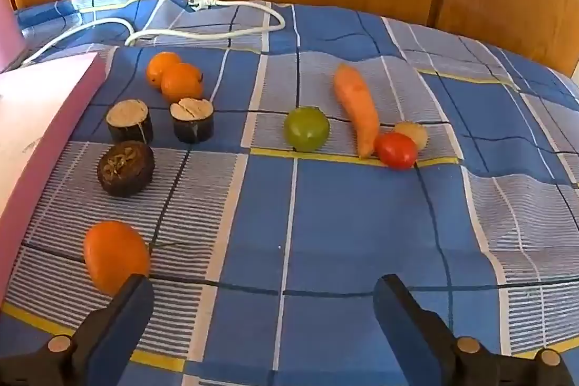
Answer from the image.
**To centre the small red fruit near (x=396, y=150) by trimming the frame, which side should I trim, right or left?**
left

**When the small red fruit near (x=396, y=150) is spotted after the green fruit near (x=306, y=126) during a straight side-to-side glance across the photo, toward which side, right or left, is the glance moving?**
right

